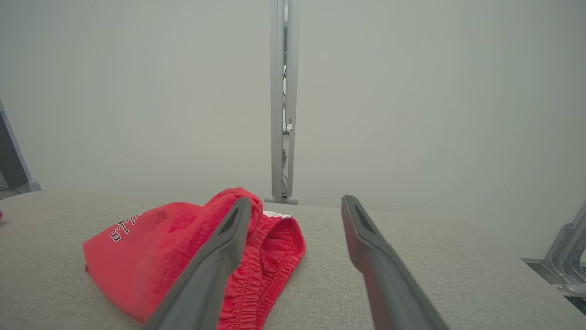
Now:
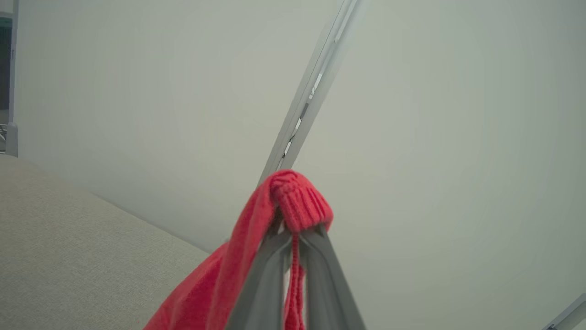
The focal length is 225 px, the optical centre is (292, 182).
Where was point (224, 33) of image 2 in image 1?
out of view
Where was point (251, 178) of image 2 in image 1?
[265, 126]
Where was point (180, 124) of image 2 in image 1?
[179, 106]
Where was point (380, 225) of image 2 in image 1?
[408, 113]
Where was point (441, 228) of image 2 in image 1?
[470, 87]
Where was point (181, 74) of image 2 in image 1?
[160, 56]
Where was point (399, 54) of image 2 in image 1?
out of view
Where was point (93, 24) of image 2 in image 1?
[63, 52]
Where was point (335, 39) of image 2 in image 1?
out of view
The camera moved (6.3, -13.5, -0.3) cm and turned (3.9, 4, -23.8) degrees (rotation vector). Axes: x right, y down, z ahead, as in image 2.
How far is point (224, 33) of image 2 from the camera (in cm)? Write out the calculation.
Match in image 1: out of view, so can't triangulate
Estimated depth ≈ 58.3 cm
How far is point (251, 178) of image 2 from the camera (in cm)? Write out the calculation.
Match in image 1: (265, 126)
Lens distortion: small
Corrected for the turn = (265, 126) rotated by (-3.9, -4, 23.8) degrees = (272, 132)
Parallax in y = 132 − 178 = -46 px
Pixels from centre = 132 − 182 = -50 px
Depth = (focal length × move down − pixels from centre × move ahead) ÷ parallax = (225 × (-13.5) − (-50) × (-0.3)) ÷ (-46) = (-3037.5 − 15) ÷ (-46) = -3052.5 ÷ (-46) = 66.4 cm
